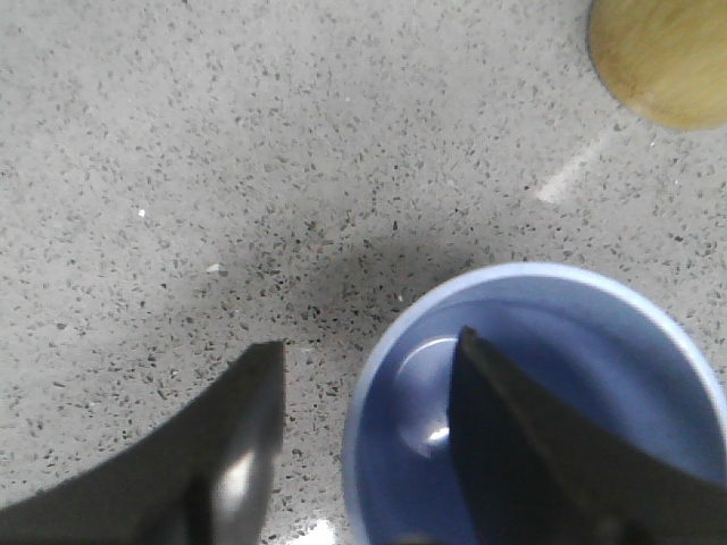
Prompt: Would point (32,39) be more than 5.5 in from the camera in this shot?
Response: Yes.

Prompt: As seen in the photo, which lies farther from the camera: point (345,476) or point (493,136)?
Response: Point (493,136).

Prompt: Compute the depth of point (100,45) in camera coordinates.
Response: 9.0 in.

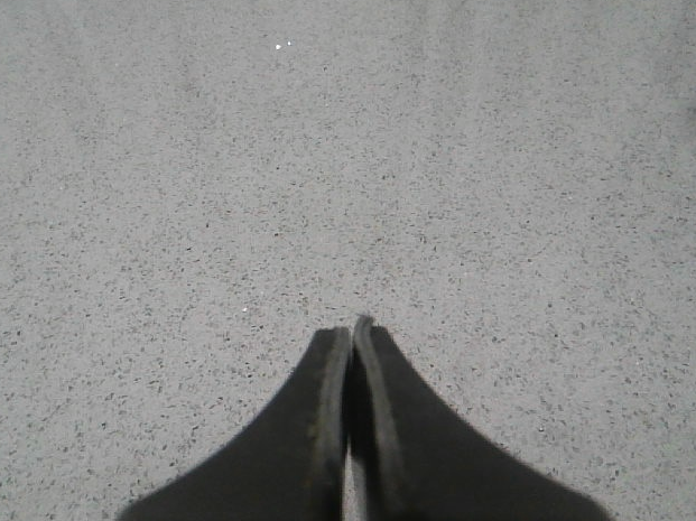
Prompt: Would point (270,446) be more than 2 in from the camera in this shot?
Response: Yes.

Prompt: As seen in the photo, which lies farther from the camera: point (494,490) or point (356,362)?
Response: Point (356,362).

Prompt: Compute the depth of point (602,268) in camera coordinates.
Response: 13.1 in.

